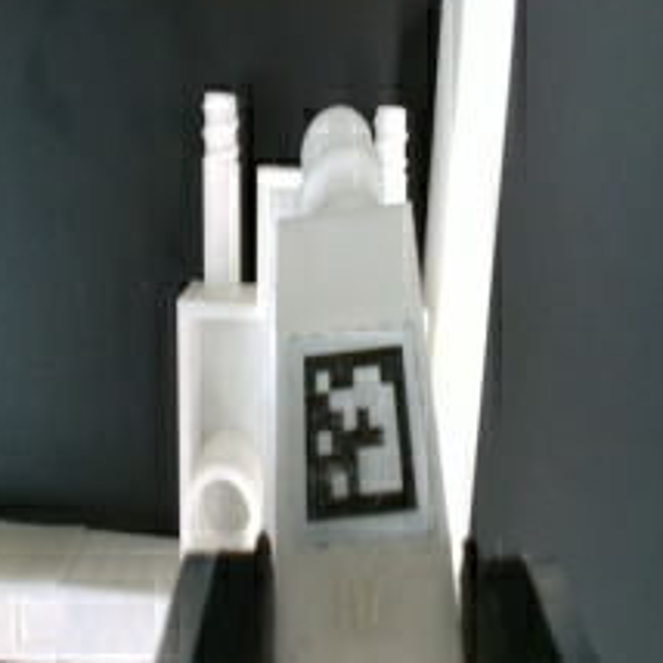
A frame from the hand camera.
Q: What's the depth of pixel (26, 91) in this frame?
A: About 8.1in from the camera.
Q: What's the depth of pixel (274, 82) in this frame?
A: About 8.4in from the camera.
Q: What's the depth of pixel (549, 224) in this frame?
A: About 9.0in from the camera.
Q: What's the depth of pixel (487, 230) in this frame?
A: About 7.8in from the camera.
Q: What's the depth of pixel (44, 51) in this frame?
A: About 8.0in from the camera.
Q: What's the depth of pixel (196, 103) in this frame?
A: About 8.3in from the camera.
